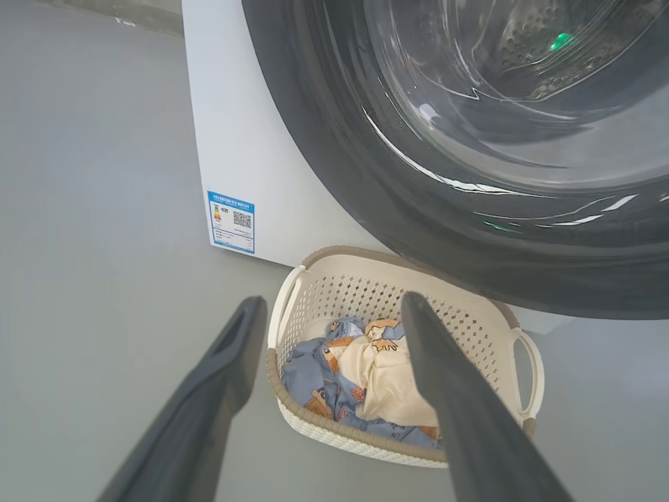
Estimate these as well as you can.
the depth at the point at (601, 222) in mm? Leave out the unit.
305
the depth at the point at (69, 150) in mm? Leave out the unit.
649
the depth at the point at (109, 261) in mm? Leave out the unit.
523
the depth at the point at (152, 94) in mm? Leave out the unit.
808
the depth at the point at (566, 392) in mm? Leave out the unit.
512
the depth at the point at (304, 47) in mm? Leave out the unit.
279
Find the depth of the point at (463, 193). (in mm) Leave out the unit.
340
